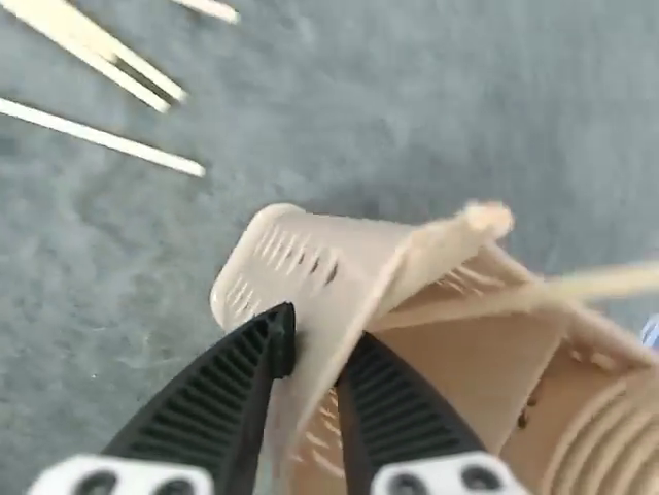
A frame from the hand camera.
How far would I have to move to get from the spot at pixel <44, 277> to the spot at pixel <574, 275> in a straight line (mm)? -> 334 millimetres
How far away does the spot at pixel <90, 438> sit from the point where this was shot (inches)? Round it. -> 10 inches
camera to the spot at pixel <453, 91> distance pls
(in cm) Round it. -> 28 centimetres
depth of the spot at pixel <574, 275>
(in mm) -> 337 millimetres
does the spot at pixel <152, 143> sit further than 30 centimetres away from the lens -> nope
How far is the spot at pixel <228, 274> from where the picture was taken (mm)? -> 252 millimetres
